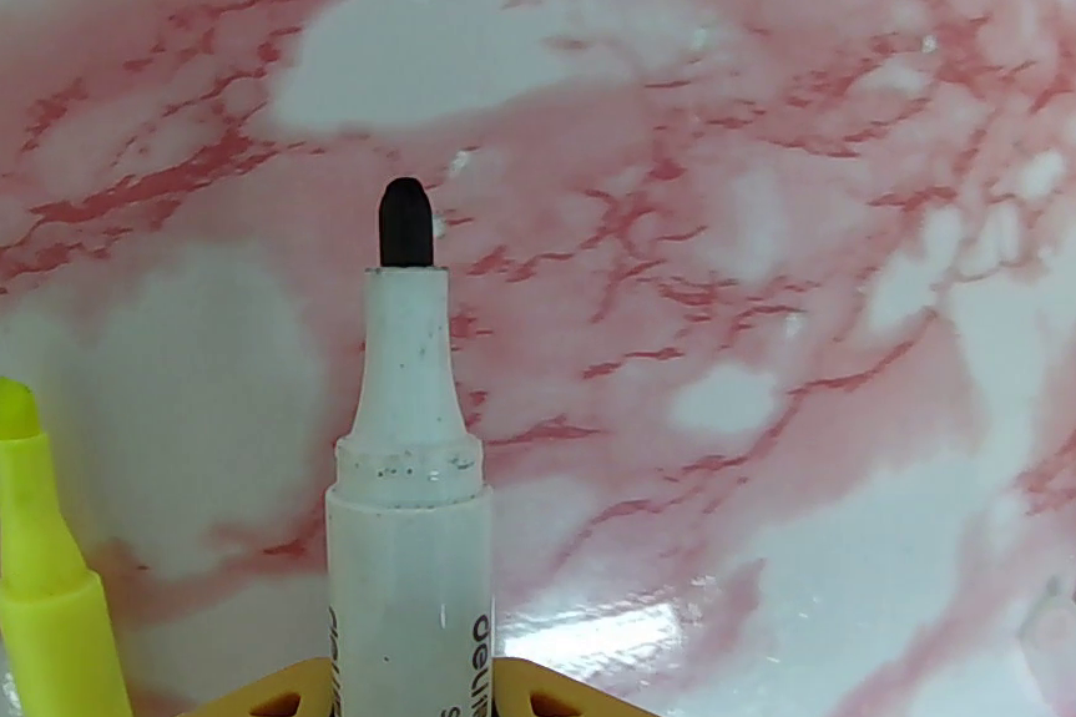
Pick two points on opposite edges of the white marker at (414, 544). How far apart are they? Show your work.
Actual span ≈ 1.4 cm
Opposite edges: (327, 546), (492, 544)
Span in the image = sqrt((492 - 327)^2 + (546 - 544)^2) = 165 px
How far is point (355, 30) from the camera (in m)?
0.108
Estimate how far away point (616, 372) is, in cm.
11.4
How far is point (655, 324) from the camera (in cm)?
11.5
